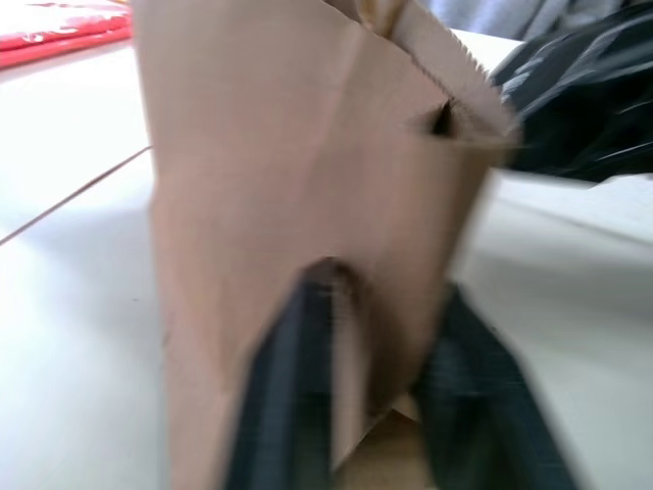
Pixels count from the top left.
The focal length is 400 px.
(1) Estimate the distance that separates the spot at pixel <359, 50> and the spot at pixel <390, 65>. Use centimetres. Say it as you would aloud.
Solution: One centimetre.
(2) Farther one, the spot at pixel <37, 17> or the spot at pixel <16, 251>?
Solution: The spot at pixel <37, 17>.
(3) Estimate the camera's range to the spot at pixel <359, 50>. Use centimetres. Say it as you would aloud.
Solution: Eight centimetres.
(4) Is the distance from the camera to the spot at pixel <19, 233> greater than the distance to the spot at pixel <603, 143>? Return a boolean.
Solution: True
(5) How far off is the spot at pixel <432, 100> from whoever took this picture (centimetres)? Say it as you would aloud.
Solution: Seven centimetres.
